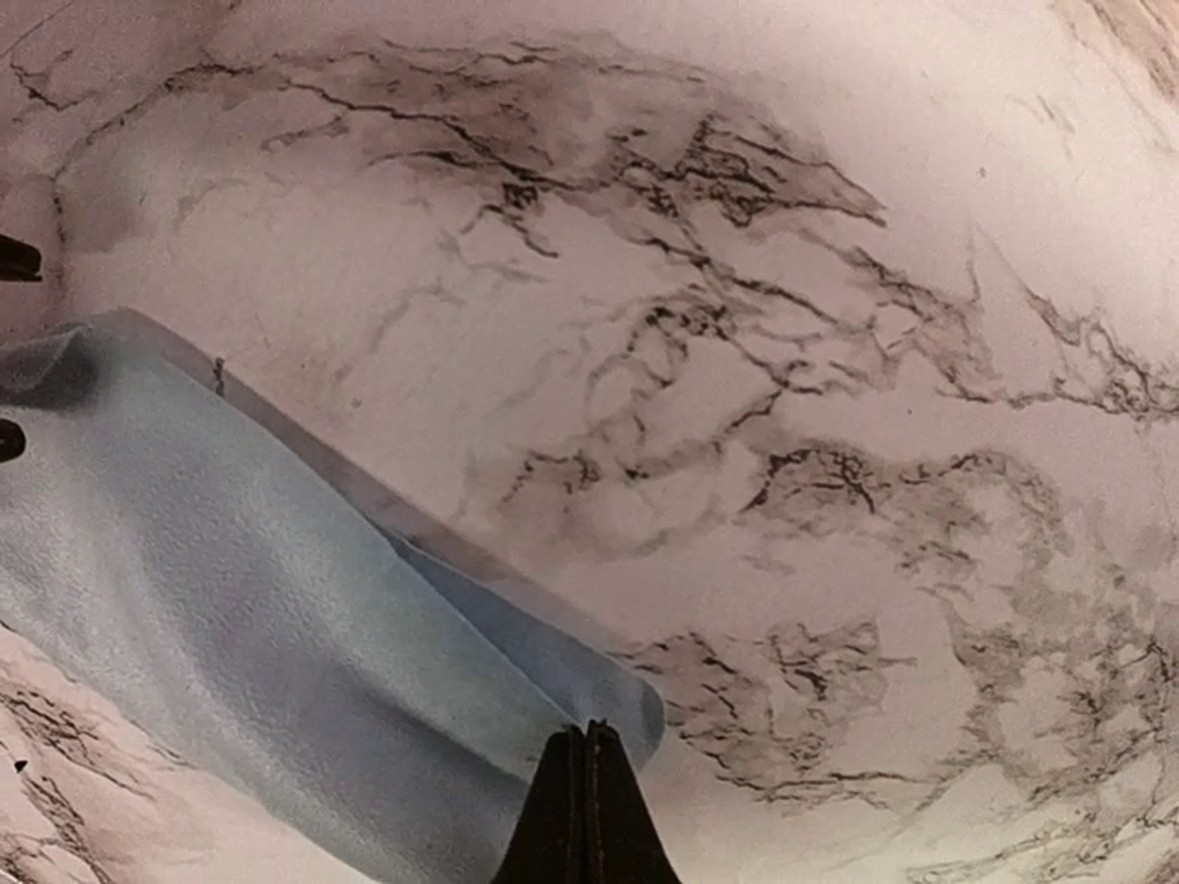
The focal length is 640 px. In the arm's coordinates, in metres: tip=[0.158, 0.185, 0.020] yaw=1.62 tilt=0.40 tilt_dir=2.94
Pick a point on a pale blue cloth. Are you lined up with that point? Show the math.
Pale blue cloth: pixel (186, 569)
Spot straight below the gripper: (574, 726)
Error right in the image ~ -0.068 m
Error up in the image ~ 0.029 m
Image right, in the arm's axes = (cos(yaw), sin(yaw)) = (cos(1.62), sin(1.62)) = (-0.049, 0.999)
Image up, in the arm's axes = (-sin(yaw), cos(yaw)) = (-0.999, -0.049)
Move = error right * image right + error up * image up = -0.068 * (-0.049, 0.999) + 0.029 * (-0.999, -0.049) = (-0.026, -0.069) m
Target = tip + move = (0.158, 0.185) + (-0.026, -0.069) = (0.132, 0.116) m
Length of the move = sqrt((-0.026)**2 + (-0.069)**2) = 0.074 m
Lined up (within 0.02 m)? 0.074 >= 0.02, so no
